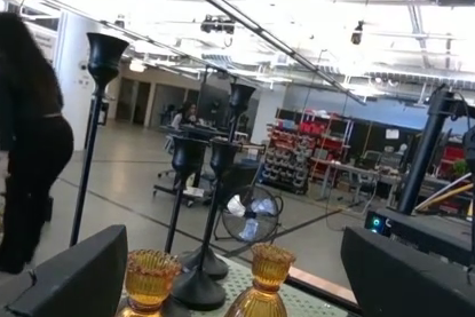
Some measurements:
[request] Teleop check: in the wrist view, should I jog up or down to line up with the black holder at (110, 46), and how far? Give it in millimeters.
[reply] up: 52 millimeters
[request] Does the black holder at (110, 46) lie left or right of the jaws?
[reply] left
[request] How far away along the pointing direction is the black holder at (110, 46) from the gripper fingertips? Give it in millimeters.
[reply] roughly 199 millimeters
